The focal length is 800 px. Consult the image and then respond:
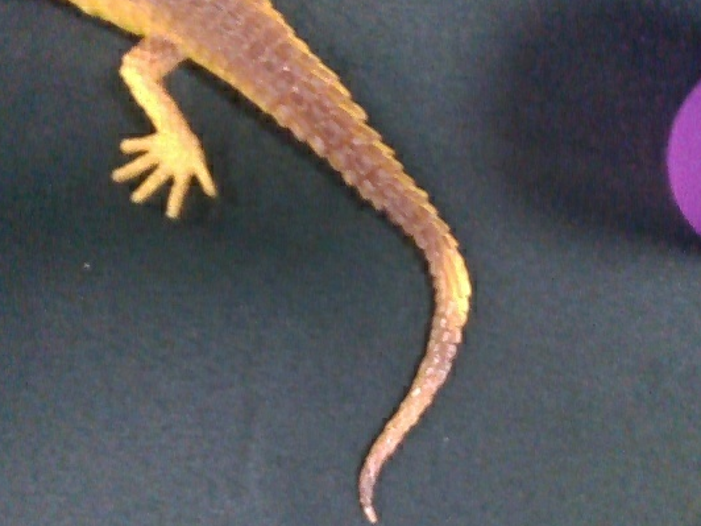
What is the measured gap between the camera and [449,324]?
224 millimetres

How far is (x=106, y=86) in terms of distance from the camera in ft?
0.761

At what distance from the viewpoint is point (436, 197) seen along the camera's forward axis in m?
0.228

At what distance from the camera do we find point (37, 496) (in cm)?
23.0

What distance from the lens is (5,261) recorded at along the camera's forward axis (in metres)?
0.232

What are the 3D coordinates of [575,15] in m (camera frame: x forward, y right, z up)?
(0.227, 0.063, 0.070)

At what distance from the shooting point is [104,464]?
0.230 meters

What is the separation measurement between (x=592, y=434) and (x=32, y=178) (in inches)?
6.87

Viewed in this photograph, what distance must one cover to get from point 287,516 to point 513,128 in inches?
5.01

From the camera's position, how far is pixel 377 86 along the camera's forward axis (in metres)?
0.229

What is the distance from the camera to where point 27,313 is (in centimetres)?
23.2

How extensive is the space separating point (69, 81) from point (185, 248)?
58 millimetres

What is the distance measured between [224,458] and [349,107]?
0.105 meters

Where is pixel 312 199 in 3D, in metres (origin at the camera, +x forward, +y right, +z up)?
(0.229, -0.011, 0.018)

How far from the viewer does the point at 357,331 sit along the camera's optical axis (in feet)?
0.747

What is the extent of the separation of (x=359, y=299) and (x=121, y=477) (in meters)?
0.085

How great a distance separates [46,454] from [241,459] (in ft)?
0.182

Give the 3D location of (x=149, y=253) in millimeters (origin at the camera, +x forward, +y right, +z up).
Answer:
(230, -57, 3)
